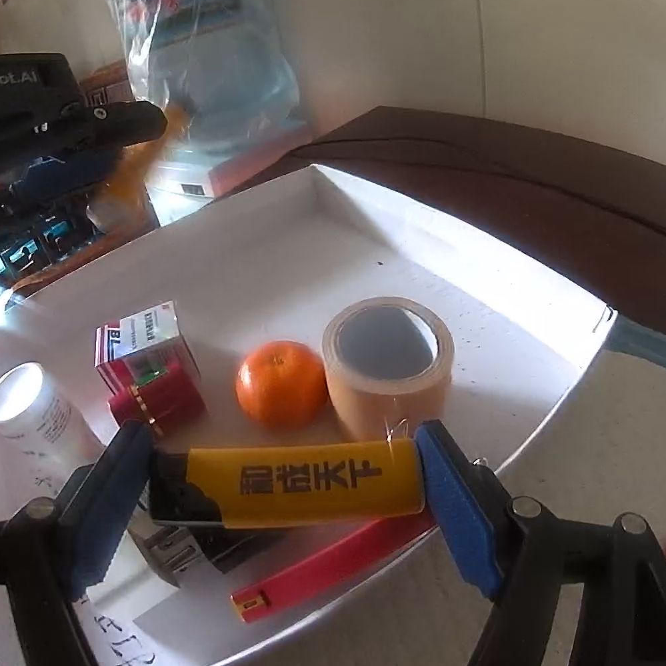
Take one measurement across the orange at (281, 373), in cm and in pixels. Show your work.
Real span ≈ 3.8 cm
Endpoints: (281, 341), (281, 430)
Span in pixels = 430 - 341 = 89 px
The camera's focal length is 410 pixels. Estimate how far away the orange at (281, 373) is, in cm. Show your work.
Distance from the camera = focal length × real span / span in pixels = 410 × 3.8 / 89 = 17.5 cm
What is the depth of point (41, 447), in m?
0.141
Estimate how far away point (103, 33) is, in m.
0.976
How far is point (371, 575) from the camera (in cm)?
12.2
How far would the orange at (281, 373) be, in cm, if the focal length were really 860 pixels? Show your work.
Distance from the camera = focal length × real span / span in pixels = 860 × 3.8 / 89 = 36.7 cm
